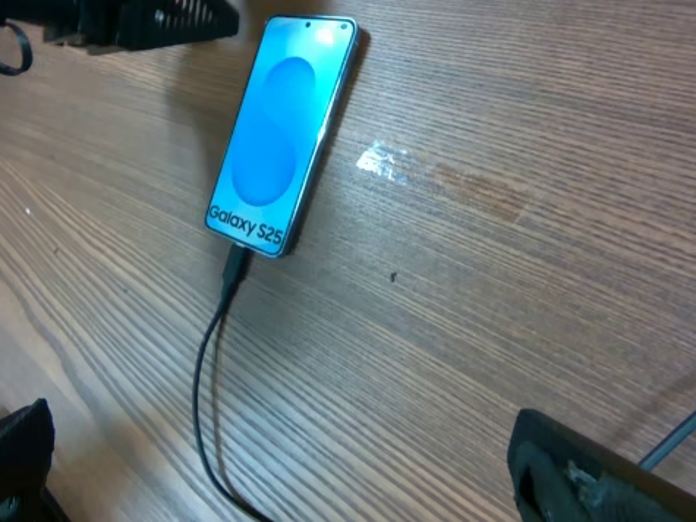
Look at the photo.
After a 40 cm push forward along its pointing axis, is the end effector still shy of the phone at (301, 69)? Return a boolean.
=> false
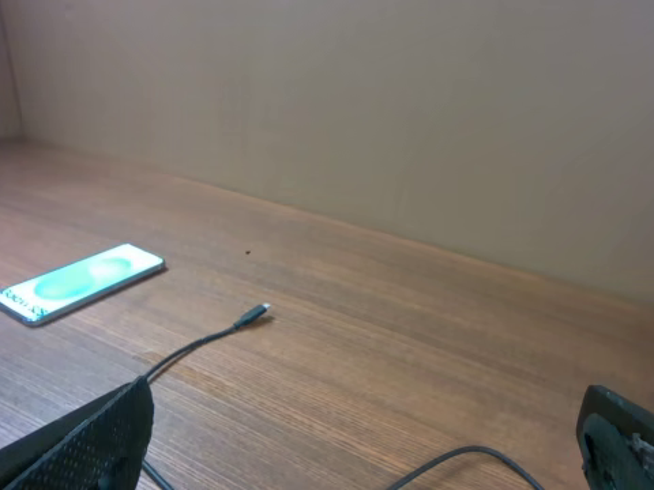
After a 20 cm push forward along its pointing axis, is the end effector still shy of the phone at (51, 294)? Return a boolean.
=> true
